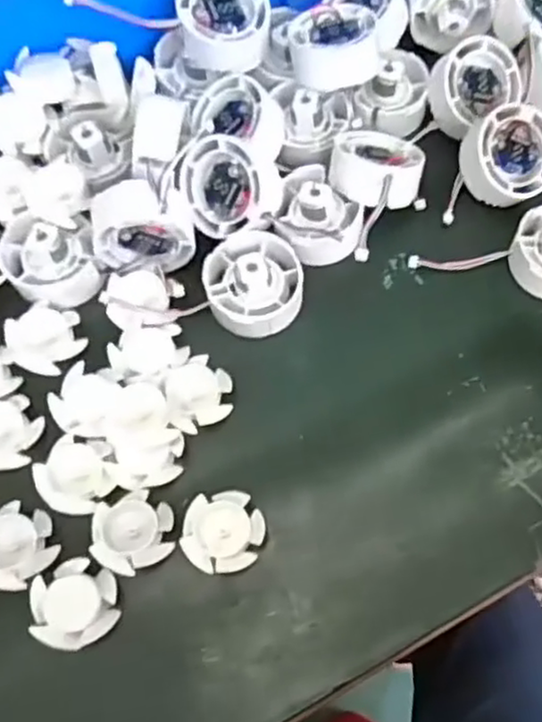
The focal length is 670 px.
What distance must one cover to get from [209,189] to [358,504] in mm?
198

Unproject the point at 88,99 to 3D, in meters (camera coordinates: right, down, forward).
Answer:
(-0.105, -0.152, 0.438)

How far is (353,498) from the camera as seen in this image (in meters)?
0.348

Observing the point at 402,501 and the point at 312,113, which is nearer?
the point at 402,501

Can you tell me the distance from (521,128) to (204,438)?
0.264 meters

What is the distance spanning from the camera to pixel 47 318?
0.400m

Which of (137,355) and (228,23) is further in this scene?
(228,23)

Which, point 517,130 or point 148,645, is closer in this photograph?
point 148,645

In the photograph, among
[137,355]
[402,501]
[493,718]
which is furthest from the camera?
[493,718]

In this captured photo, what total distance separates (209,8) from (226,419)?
24.5 cm

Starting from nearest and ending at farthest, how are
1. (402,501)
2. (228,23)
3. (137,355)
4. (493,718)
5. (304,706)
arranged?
(304,706), (402,501), (137,355), (228,23), (493,718)

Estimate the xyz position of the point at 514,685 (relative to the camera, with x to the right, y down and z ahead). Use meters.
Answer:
(0.197, 0.264, 0.503)

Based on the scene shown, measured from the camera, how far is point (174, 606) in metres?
0.339

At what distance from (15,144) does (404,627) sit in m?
0.355

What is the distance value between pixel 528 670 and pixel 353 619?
27.6 cm

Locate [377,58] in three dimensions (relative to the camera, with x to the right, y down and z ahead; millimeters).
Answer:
(67, -184, 436)

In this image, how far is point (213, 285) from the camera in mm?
392

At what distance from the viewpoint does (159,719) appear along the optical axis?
13.12 inches

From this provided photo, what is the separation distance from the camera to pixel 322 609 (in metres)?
0.327

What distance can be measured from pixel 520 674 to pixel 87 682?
1.150 feet

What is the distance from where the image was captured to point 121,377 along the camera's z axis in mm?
379

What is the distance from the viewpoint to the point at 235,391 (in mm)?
384

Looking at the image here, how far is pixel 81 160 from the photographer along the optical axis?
1.414 feet
